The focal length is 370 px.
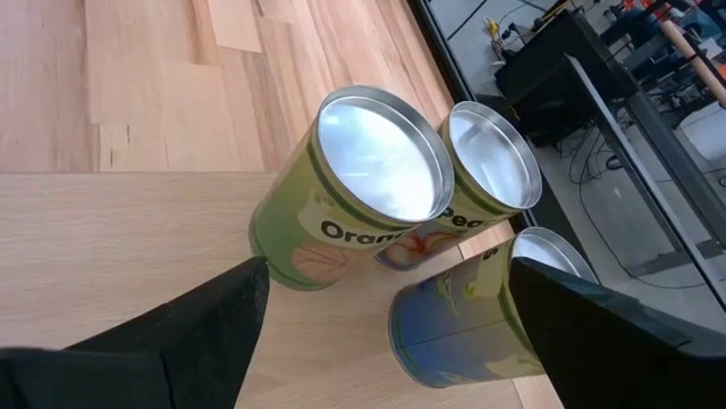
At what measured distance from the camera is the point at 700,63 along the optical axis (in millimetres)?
1907

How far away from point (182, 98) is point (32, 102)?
8.8 centimetres

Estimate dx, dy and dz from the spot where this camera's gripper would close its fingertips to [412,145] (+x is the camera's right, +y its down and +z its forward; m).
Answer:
(0.013, -0.046, 0.057)

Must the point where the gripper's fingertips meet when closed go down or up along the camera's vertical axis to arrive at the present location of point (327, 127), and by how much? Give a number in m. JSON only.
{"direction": "up", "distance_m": 0.050}

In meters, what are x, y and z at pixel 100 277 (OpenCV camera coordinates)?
(-0.119, 0.032, 0.165)

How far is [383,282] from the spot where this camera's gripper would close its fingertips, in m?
0.137

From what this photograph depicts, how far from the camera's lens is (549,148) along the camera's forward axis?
2478mm

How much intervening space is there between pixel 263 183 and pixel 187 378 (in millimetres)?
175

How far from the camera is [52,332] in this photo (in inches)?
5.85

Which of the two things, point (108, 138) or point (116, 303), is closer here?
point (116, 303)

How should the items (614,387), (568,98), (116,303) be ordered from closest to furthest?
(614,387)
(116,303)
(568,98)

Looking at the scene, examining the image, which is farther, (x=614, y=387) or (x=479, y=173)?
(x=479, y=173)

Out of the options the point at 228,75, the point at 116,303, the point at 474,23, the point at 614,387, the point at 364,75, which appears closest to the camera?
the point at 614,387

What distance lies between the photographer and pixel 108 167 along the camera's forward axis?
0.231 m

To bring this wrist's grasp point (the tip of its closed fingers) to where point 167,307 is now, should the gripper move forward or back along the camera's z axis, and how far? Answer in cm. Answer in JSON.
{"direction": "back", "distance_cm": 3.7}

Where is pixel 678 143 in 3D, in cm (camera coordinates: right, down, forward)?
(191.4, -37.8, 218.5)

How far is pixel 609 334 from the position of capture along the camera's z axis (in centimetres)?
7.0

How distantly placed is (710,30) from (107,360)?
9.910ft

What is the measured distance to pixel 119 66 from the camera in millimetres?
267

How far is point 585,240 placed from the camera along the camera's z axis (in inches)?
86.31

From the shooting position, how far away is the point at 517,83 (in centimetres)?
237.8

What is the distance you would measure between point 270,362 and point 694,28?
9.799 ft

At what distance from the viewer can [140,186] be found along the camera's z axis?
0.192m

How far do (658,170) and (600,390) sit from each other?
9.969 ft

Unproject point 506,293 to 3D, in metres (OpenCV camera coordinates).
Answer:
(0.063, 0.038, 0.159)

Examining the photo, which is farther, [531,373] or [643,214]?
[643,214]

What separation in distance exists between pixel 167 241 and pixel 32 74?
0.524 ft
